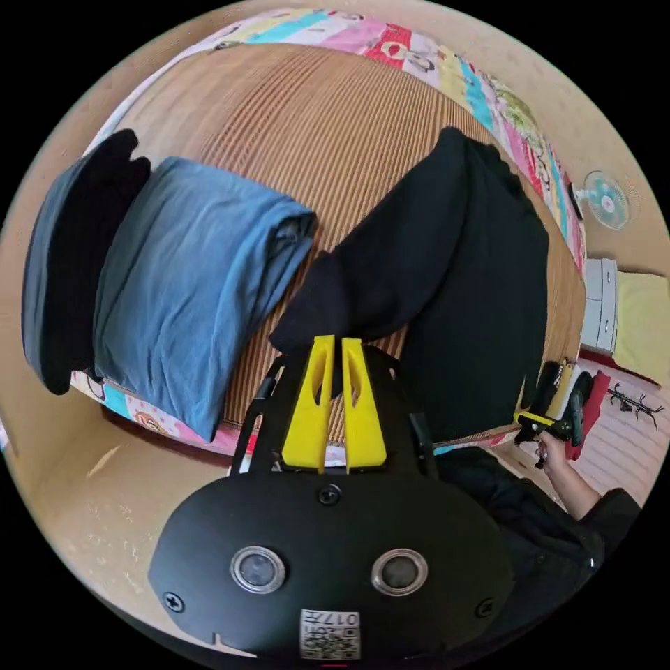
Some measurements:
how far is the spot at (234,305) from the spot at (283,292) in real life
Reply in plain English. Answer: The Euclidean distance from the spot at (283,292) to the spot at (234,305) measures 0.074 meters.
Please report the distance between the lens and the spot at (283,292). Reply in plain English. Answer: The spot at (283,292) appears at a camera distance of 0.275 meters.
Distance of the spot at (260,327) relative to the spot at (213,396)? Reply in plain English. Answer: Between the spot at (213,396) and the spot at (260,327), the distance is 0.128 meters.
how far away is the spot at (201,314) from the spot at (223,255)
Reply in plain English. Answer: The distance from the spot at (223,255) to the spot at (201,314) is 0.090 meters.
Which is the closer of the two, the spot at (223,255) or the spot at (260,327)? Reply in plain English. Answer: Of the spot at (223,255) and the spot at (260,327), the shallower in depth is the spot at (223,255).
